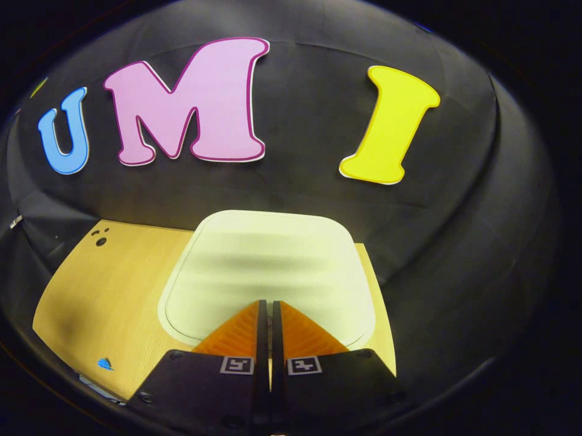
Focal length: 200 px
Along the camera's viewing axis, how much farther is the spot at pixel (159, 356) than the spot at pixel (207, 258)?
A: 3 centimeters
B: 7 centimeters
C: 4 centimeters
C
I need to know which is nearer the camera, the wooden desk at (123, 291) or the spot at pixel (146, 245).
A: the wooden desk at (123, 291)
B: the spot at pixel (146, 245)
A
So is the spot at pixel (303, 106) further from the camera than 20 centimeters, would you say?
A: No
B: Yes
B
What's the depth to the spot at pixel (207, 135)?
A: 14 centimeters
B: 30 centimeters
B
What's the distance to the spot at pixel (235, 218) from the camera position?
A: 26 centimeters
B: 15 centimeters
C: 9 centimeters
A
